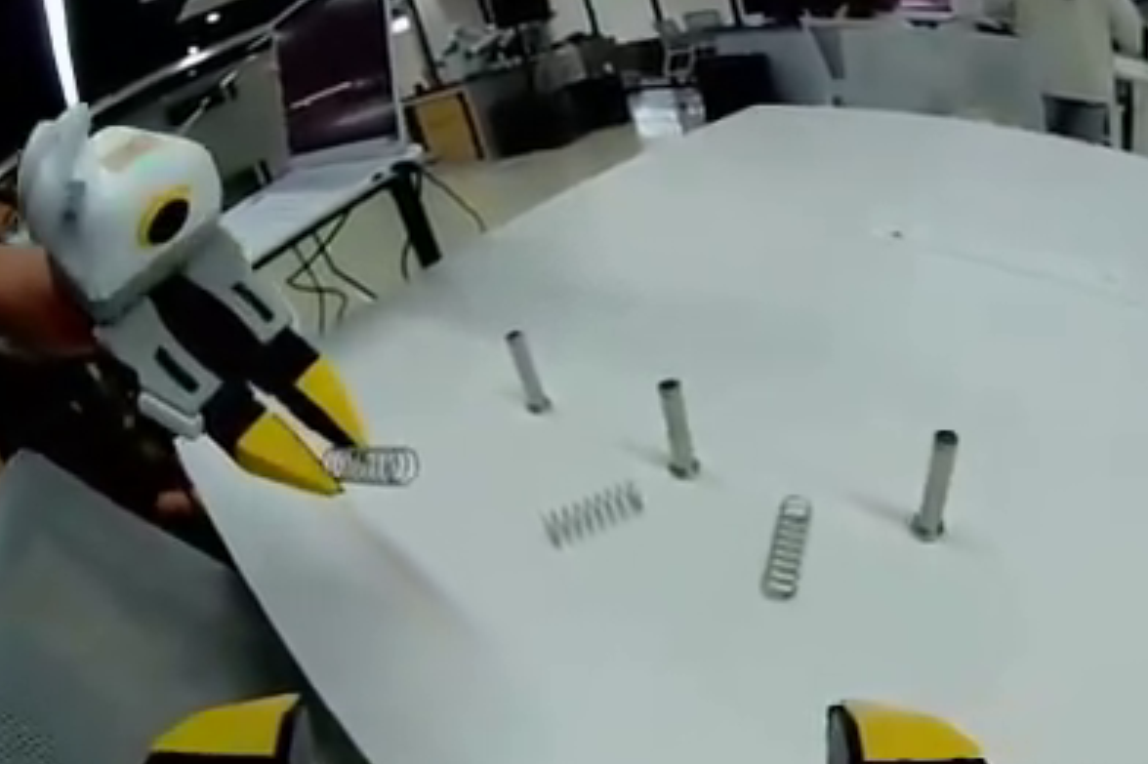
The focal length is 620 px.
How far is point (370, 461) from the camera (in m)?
0.257
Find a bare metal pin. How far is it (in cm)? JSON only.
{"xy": [926, 519], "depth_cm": 25.1}
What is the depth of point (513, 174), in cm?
430.7
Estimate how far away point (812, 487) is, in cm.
30.2
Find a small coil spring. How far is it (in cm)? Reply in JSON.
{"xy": [601, 510], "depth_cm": 33.1}
